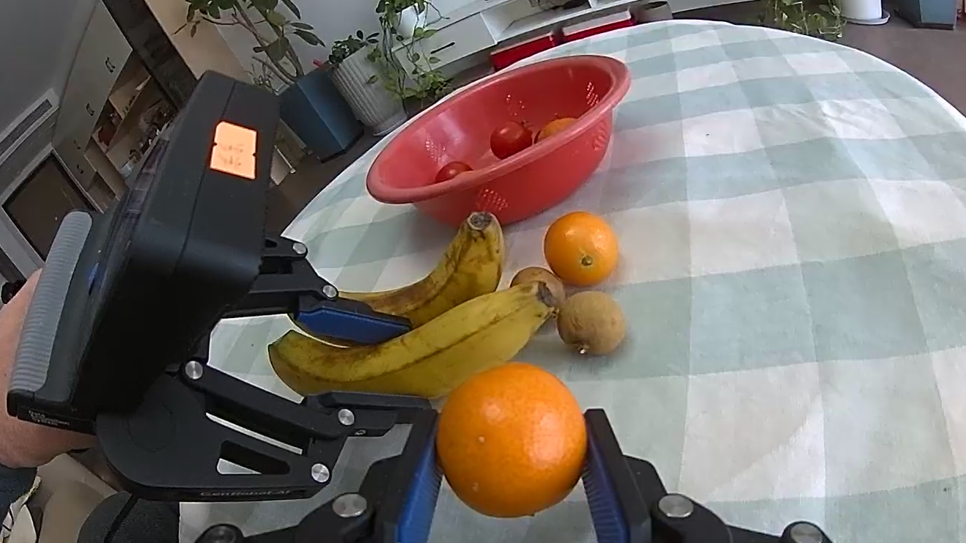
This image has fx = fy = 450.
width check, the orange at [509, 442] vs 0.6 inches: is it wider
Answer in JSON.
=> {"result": true}
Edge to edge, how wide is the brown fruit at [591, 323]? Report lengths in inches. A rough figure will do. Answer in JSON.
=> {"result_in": 1}
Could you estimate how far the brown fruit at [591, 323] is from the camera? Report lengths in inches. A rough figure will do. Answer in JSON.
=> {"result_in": 7}
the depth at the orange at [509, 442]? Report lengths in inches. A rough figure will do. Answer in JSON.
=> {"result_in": 4}
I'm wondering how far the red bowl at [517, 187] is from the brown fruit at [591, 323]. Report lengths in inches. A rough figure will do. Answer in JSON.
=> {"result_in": 4}
